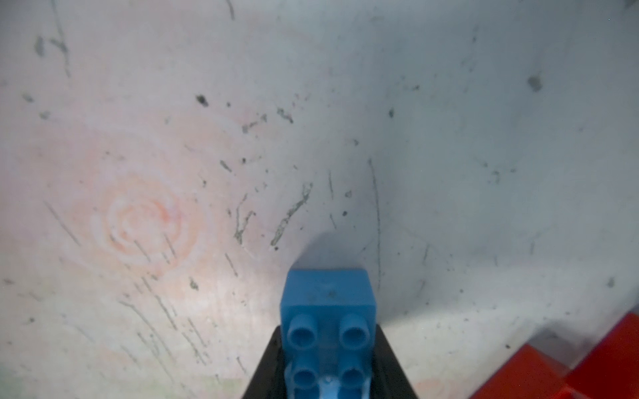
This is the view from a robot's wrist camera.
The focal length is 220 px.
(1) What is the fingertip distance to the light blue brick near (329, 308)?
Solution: approx 0.030 meters
